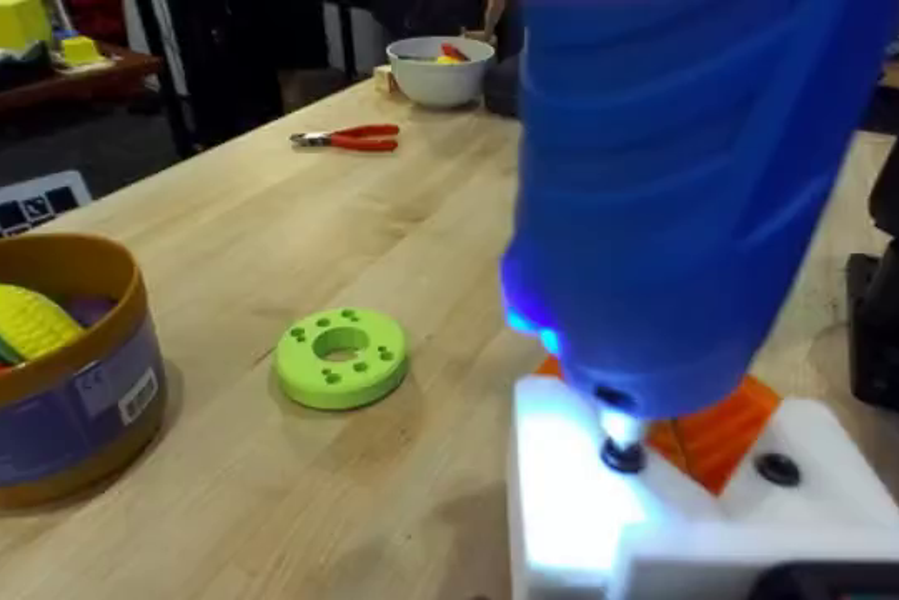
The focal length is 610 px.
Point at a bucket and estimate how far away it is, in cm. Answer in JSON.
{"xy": [50, 375], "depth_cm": 28.6}
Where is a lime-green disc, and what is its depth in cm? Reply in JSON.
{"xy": [342, 354], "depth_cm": 42.8}
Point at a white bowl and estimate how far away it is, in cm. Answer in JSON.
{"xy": [442, 70], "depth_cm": 80.9}
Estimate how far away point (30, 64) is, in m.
1.26
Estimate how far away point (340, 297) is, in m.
0.49
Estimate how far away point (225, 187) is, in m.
0.65
